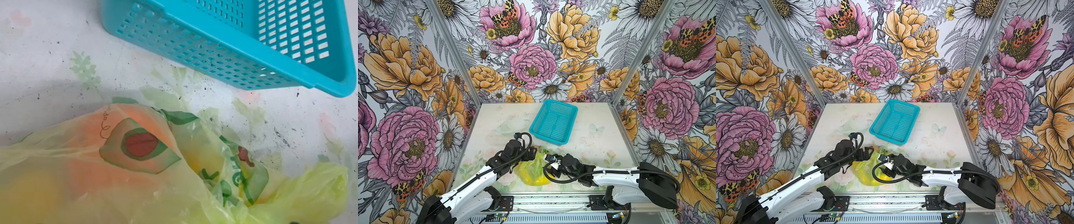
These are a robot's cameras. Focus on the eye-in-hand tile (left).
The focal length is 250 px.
(1) Camera distance of the knot at (241, 222)? Answer in inches.
Solution: 6.0 in
(2) Pick the nearer of pixel (316, 19) and pixel (29, 0).
Solution: pixel (29, 0)
(3) Distance between pixel (298, 24) and the knot at (241, 222) please
Answer in inches.
Solution: 9.3 in
